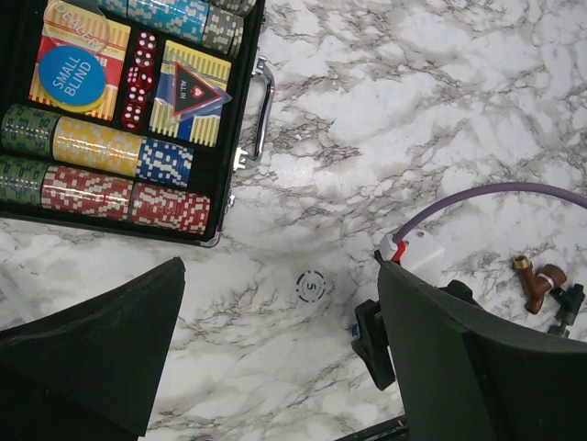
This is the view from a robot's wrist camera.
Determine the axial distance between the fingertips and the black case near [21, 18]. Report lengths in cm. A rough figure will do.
24 cm
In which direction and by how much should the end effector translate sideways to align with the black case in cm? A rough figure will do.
Left 22 cm
